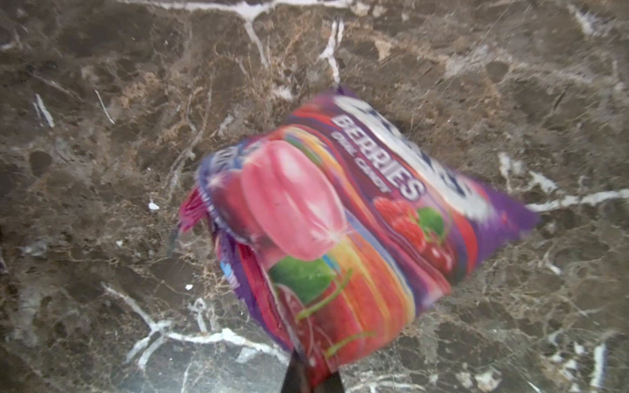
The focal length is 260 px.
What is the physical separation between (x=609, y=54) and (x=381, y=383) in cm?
27.8

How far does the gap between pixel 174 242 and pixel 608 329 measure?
29.3 cm

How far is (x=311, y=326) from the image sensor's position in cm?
8.9

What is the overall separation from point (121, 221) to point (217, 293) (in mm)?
80

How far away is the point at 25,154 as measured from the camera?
17.7 cm

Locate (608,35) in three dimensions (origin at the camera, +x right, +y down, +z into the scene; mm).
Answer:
(222, -114, 198)

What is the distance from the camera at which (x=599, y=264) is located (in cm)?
17.2

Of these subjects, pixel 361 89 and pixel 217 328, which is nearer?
pixel 217 328

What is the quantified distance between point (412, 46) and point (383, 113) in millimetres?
55

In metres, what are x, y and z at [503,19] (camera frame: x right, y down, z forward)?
(0.143, -0.125, 0.199)

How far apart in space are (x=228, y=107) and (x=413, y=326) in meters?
0.189

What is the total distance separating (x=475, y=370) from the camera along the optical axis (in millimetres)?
161

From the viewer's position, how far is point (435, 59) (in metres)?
0.193

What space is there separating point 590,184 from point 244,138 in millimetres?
245

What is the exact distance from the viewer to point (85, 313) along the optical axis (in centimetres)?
16.2

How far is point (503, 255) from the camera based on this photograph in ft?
0.565

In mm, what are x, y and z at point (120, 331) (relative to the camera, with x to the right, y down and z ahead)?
(-125, 82, 161)

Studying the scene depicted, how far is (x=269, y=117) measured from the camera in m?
0.184

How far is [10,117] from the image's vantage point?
181 millimetres

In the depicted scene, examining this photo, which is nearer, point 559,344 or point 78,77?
point 559,344

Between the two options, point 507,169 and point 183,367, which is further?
point 507,169
